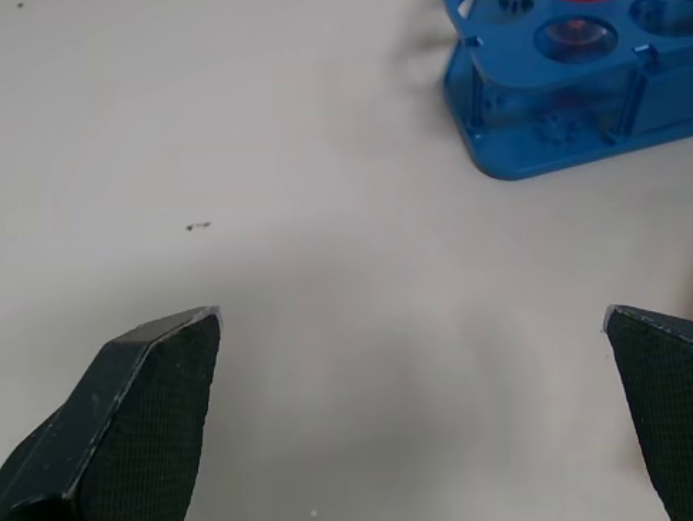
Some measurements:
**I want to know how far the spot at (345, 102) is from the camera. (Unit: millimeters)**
256

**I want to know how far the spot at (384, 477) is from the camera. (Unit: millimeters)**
151

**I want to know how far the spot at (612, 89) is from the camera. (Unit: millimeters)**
212

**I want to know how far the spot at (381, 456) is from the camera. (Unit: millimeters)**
155

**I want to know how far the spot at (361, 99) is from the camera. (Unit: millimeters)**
255

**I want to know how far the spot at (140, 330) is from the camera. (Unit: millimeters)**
85

